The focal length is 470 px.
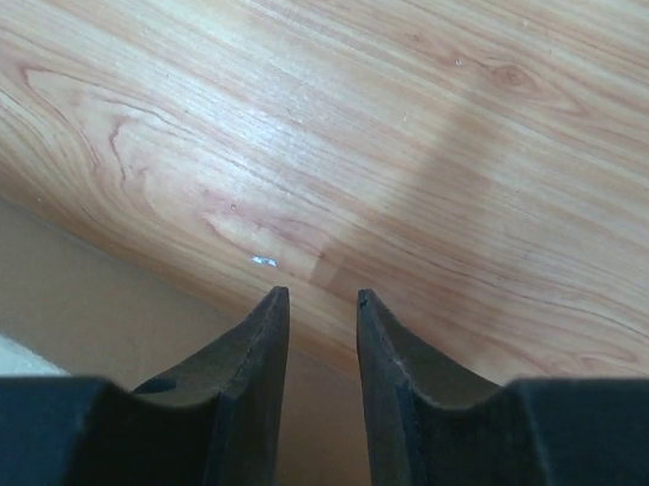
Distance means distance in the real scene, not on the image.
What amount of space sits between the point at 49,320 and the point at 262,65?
10.3 cm

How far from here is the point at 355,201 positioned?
0.509 ft

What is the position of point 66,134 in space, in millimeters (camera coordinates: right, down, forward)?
(-97, -41, 173)

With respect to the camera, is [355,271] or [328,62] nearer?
[328,62]

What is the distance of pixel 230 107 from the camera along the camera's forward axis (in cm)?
15.4

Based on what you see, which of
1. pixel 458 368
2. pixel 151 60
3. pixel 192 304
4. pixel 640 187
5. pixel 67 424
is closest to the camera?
pixel 67 424

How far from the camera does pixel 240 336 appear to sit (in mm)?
102

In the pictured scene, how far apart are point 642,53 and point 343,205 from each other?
94 mm

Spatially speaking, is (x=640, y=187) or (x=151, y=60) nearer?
(x=640, y=187)

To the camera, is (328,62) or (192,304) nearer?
(328,62)

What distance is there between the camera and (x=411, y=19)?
0.133m

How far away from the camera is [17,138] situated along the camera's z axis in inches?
7.04

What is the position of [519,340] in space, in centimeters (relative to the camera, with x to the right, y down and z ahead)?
(6.6, 3.3, 15.7)

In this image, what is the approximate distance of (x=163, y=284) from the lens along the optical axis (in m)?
0.182

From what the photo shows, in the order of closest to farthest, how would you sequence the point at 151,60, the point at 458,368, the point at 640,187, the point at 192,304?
the point at 458,368
the point at 640,187
the point at 151,60
the point at 192,304

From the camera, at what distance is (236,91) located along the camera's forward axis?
152 mm

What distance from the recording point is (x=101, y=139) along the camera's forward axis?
0.558ft

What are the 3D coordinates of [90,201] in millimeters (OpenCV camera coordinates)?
(-91, -16, 180)

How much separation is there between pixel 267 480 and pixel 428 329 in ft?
0.280

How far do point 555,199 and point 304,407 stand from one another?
0.343ft

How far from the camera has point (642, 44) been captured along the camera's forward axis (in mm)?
121

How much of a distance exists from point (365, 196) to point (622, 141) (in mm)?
76

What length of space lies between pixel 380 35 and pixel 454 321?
0.096 m
